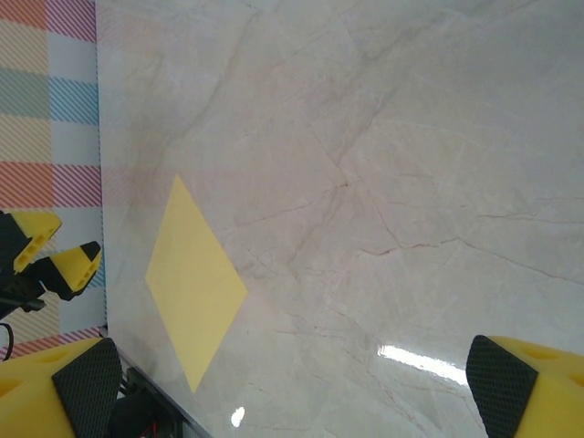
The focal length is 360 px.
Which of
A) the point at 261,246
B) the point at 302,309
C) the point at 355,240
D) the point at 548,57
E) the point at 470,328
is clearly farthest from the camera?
the point at 261,246

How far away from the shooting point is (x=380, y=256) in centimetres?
22.9

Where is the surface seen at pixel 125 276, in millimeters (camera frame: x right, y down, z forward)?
(-285, 100, 626)

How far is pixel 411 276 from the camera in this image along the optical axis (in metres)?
0.212

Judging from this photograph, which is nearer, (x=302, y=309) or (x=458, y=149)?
(x=458, y=149)

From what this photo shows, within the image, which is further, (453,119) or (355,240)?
(355,240)

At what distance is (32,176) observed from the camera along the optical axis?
2.237 ft

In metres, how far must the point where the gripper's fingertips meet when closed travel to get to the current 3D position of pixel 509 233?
0.135

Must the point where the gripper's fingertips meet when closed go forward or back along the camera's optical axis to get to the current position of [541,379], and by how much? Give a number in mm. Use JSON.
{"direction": "back", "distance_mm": 26}

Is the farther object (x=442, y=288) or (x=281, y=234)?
(x=281, y=234)

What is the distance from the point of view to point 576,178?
0.152m

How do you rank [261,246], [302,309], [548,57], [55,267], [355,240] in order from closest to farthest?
[548,57]
[355,240]
[302,309]
[261,246]
[55,267]

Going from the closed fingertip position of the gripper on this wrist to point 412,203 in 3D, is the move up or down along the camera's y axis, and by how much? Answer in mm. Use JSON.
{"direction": "up", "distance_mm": 45}

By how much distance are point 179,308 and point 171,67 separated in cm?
30.6

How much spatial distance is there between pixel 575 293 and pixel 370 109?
14.5cm

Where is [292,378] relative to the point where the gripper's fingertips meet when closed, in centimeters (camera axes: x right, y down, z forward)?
(0.2, 9.7, 20.6)

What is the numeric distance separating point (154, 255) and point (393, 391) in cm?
39.4

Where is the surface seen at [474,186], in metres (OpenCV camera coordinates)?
(0.096, -0.017, 0.183)

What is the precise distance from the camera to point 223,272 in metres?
0.375

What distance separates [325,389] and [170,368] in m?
0.304

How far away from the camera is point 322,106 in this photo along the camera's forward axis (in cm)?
25.9

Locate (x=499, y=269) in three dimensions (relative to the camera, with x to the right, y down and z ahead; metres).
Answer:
(0.105, 0.024, 0.176)

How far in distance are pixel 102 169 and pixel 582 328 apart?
75.7 cm

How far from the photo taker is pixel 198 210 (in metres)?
0.410

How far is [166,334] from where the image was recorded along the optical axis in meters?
0.500

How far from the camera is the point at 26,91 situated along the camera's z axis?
0.672 metres

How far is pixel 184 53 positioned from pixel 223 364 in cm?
35.7
